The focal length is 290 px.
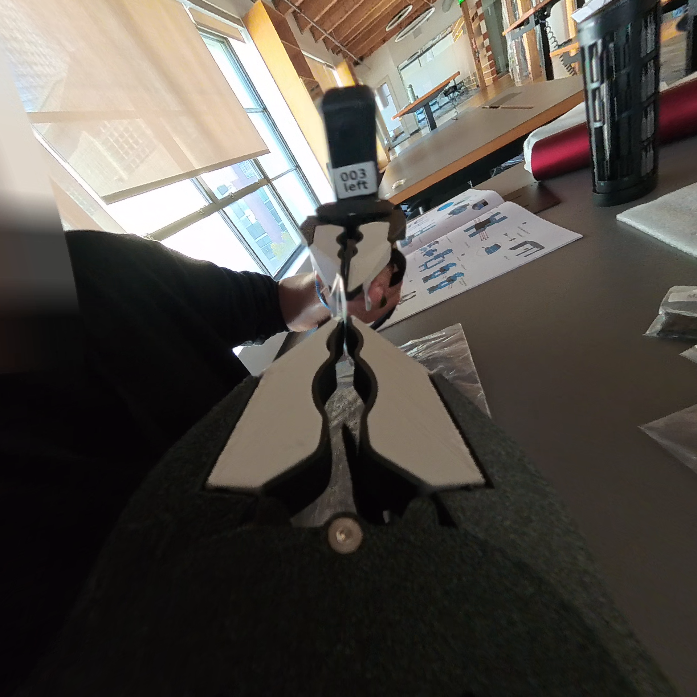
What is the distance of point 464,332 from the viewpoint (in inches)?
12.37

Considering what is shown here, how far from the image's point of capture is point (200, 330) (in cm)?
39.9

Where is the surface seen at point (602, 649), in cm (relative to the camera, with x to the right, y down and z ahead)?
(3.5, 4.1, 4.0)

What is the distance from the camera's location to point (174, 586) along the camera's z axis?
0.04 m

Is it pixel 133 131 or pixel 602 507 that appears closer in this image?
pixel 602 507

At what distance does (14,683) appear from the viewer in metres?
0.21

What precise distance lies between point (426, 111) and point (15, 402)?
4.05m

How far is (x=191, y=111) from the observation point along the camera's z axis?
2.40m

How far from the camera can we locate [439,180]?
1.02 meters

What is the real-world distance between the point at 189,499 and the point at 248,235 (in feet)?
10.96

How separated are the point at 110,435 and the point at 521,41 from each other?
25.311ft

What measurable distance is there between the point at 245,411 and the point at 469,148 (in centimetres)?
124.2

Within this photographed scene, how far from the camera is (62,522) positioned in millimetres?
240

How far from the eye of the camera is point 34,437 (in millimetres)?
243

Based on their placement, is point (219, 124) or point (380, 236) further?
point (219, 124)

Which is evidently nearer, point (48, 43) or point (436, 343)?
point (436, 343)

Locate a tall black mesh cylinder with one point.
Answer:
[618, 102]

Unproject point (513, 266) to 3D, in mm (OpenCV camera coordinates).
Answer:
(202, -100, 357)
